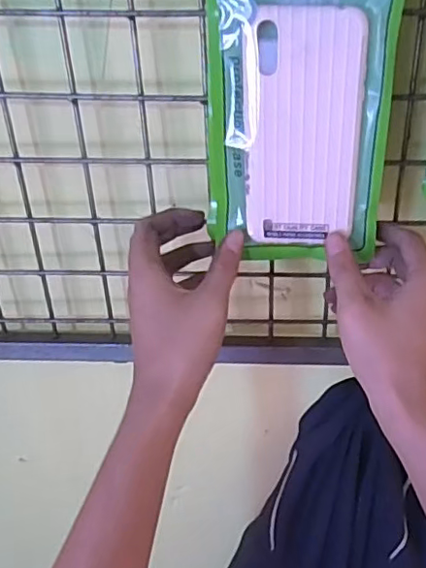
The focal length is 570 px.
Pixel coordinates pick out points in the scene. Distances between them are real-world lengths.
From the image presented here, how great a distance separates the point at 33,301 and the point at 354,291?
1.119 ft

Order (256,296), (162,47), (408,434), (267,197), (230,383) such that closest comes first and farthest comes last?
(408,434)
(267,197)
(162,47)
(256,296)
(230,383)

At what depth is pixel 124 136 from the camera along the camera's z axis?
1.601 feet

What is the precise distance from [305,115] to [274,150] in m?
0.029

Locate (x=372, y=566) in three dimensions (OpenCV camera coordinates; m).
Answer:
(0.174, 0.310, 0.592)

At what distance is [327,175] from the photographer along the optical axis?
375mm

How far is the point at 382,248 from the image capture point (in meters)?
0.415

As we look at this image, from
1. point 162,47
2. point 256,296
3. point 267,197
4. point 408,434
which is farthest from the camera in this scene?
point 256,296

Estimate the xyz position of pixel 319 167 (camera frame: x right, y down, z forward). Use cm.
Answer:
(7.0, -7.6, 37.3)

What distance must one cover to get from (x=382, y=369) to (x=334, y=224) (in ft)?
0.354

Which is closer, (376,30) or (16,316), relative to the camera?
(376,30)

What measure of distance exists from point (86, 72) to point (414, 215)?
289mm

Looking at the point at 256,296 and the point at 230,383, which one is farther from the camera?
the point at 230,383

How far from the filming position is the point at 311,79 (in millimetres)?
348

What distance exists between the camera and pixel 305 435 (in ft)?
1.971

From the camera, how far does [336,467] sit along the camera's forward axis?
0.577 metres

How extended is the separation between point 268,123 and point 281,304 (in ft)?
0.700

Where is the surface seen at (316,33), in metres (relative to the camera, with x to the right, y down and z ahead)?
(0.061, -0.144, 0.336)

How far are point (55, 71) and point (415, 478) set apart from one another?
0.392 meters

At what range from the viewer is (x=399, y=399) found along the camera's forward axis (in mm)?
336

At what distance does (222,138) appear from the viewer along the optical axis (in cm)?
37.6

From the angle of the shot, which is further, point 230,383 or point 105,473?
point 230,383

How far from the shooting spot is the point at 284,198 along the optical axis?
0.386 meters
